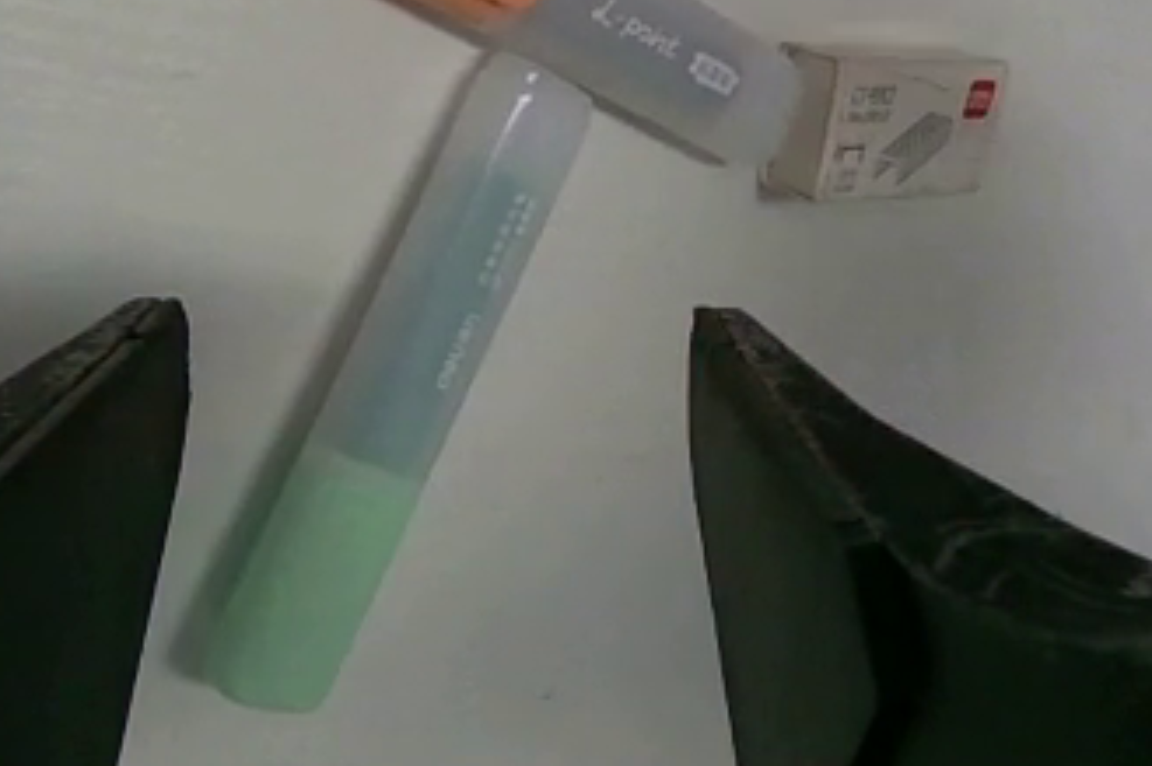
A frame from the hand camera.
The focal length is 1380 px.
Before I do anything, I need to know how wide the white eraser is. 1.2 in
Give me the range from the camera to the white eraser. 11.1 in
